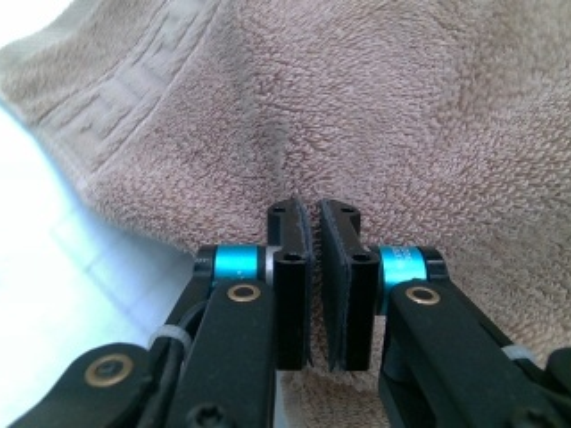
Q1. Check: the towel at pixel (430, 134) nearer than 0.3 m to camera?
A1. yep

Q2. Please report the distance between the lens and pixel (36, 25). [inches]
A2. around 7.7 in

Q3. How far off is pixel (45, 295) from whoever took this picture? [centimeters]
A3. around 13.9 cm

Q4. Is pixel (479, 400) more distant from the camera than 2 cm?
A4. yep

